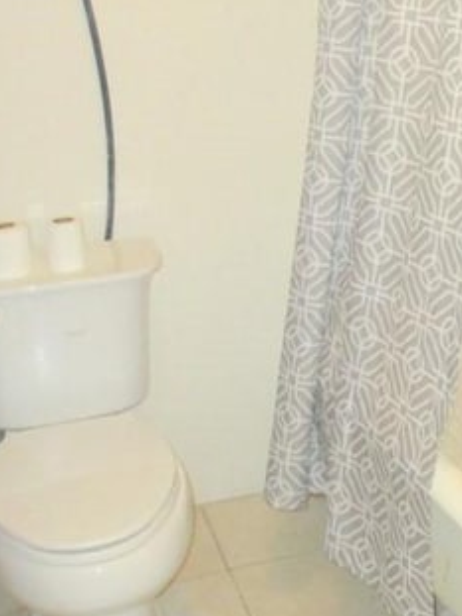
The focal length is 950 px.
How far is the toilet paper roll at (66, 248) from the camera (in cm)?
206.1
